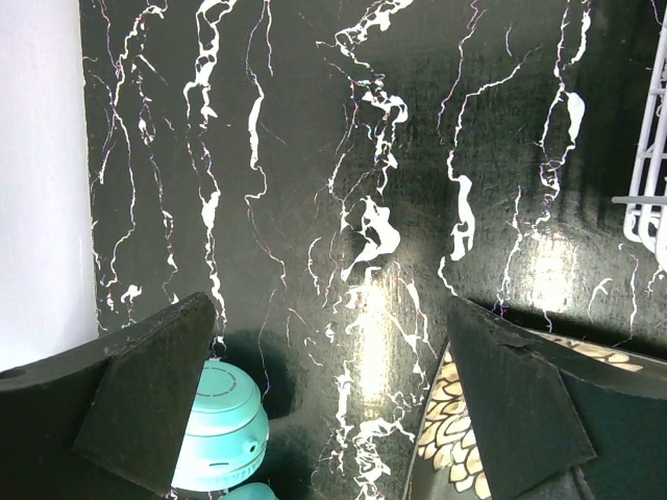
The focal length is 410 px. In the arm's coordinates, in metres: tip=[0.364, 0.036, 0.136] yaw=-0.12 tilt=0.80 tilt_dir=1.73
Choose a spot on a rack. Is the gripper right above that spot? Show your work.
Rack: pixel (646, 198)
Where the gripper would land: (382, 264)
Gap right in the picture ≈ 0.147 m
Gap up in the picture ≈ 0.044 m
Picture right, in the arm's axes = (cos(yaw), sin(yaw)) = (cos(-0.12), sin(-0.12)) = (0.993, -0.120)
Picture up, in the arm's axes = (-sin(yaw), cos(yaw)) = (0.120, 0.993)
Move = gap right × picture right + gap up × picture up = 0.147 × (0.993, -0.120) + 0.044 × (0.120, 0.993) = (0.151, 0.026) m
Goal = tip + move = (0.364, 0.036) + (0.151, 0.026) = (0.515, 0.062) m
Distance to move = √(0.151² + 0.026²) = 0.153 m
Lined up (within 0.02 m)? 0.153 ≥ 0.02, so no
